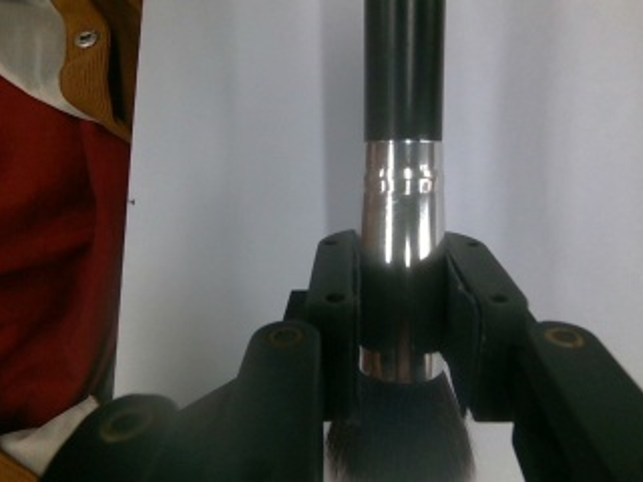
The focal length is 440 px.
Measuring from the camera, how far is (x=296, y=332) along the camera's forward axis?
0.223ft

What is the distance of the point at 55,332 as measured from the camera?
0.253m

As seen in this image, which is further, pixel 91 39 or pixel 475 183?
pixel 91 39

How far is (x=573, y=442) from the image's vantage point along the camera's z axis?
0.159ft

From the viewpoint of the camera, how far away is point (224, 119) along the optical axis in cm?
17.7

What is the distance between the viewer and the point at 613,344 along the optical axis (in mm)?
145

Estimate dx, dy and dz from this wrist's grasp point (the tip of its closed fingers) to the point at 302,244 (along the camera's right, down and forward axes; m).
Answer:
(-0.025, -0.005, 0.057)

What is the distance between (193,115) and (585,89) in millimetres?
151

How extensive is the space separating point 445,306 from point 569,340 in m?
0.023

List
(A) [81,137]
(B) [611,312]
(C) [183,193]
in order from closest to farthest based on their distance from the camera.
(B) [611,312] → (C) [183,193] → (A) [81,137]

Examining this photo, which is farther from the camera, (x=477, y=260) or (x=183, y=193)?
(x=183, y=193)

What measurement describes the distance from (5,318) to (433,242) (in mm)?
242

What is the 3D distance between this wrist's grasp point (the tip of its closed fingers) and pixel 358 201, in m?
0.058

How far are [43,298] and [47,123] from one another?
9.2 centimetres

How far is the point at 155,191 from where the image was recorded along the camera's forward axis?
0.180 metres

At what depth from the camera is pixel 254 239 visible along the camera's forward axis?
0.172m

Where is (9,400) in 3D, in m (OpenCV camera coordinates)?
(-0.167, 0.086, 0.250)

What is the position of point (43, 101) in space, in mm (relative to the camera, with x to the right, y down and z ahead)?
(-146, -74, 243)

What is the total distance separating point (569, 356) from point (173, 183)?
6.18 inches

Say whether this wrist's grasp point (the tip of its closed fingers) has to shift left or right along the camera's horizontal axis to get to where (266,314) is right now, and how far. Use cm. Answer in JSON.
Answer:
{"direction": "left", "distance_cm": 3.9}

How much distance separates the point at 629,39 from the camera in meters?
0.151

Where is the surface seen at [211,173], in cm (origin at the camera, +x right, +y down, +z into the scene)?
(-4.3, -2.7, 17.7)

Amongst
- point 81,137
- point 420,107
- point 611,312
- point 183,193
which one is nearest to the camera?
point 420,107

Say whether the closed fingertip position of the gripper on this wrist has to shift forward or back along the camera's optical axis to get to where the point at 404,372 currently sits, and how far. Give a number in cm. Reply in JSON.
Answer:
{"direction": "back", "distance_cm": 2.9}

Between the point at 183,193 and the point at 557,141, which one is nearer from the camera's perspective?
the point at 557,141

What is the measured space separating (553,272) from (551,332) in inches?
3.84

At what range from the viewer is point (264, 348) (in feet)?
0.213
